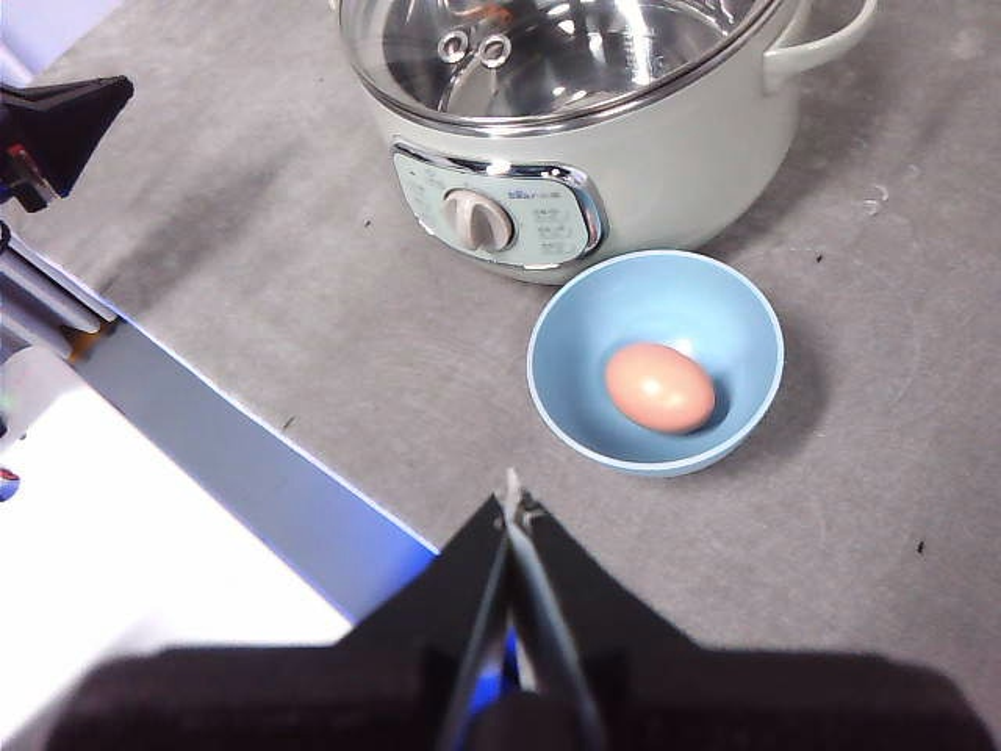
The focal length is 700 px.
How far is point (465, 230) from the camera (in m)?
0.359
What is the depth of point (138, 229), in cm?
56.0
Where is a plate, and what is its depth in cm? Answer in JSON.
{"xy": [588, 329], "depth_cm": 38.1}
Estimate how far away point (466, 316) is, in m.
0.443
